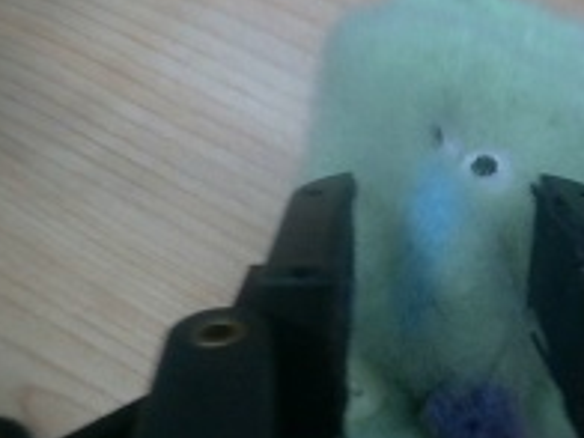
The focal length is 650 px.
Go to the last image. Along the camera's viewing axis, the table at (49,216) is 17cm out.
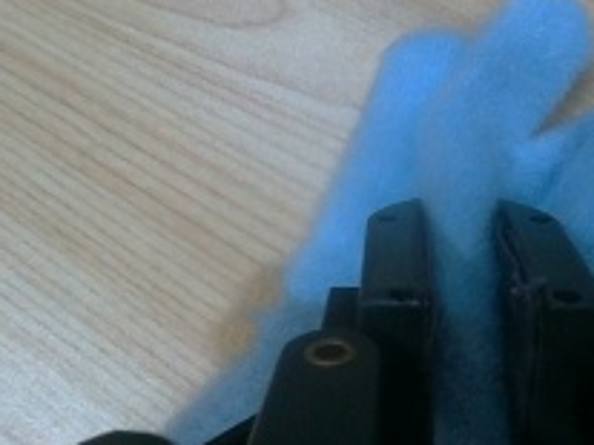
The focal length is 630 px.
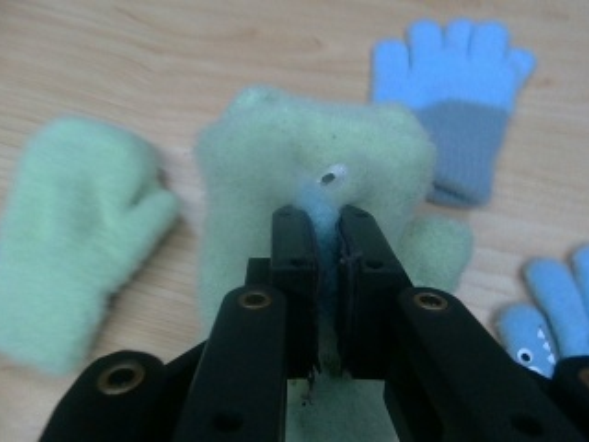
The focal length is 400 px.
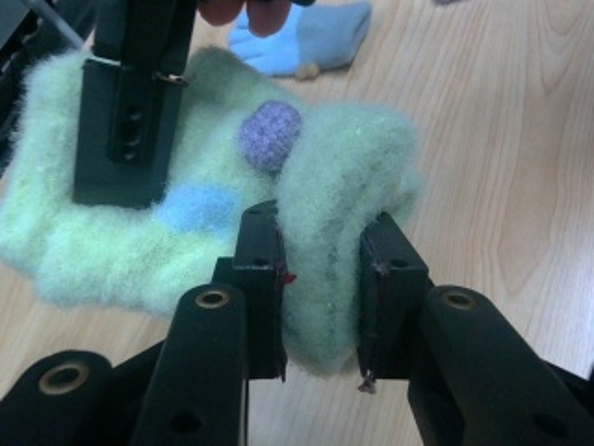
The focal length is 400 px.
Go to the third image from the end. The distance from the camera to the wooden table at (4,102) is 14cm.
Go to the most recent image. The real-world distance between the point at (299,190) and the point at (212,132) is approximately 3cm.
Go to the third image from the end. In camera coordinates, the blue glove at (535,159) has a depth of 10cm.
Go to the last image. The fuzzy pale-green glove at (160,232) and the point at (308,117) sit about 4cm from each other.
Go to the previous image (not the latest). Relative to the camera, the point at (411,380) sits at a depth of 7cm.
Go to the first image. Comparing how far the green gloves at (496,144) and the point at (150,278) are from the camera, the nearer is the green gloves at (496,144).
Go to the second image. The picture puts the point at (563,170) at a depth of 10cm.
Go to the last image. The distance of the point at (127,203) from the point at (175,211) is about 3cm.
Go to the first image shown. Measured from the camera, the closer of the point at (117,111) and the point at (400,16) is the point at (400,16).
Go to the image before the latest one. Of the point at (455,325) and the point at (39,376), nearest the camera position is the point at (455,325).
